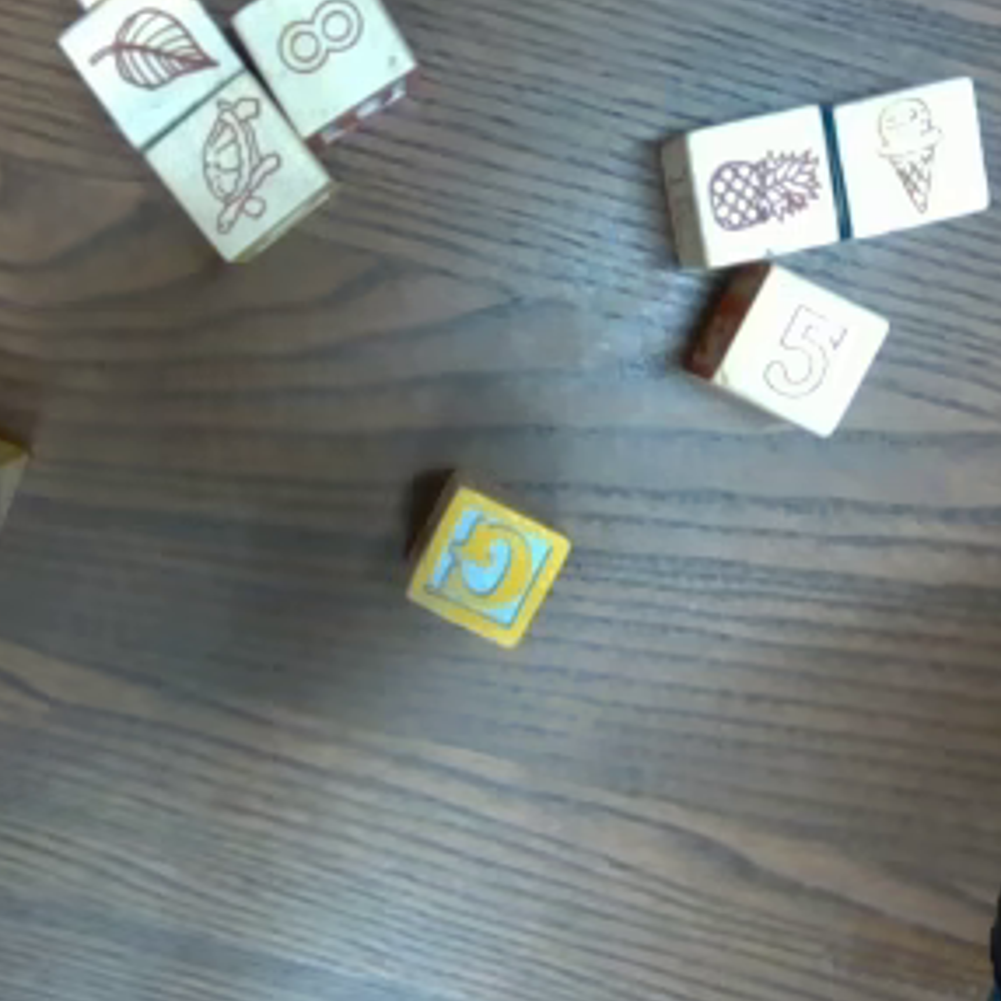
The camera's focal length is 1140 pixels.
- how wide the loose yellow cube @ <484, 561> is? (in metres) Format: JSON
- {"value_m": 0.031}
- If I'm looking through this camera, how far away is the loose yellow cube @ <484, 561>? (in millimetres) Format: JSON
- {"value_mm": 265}
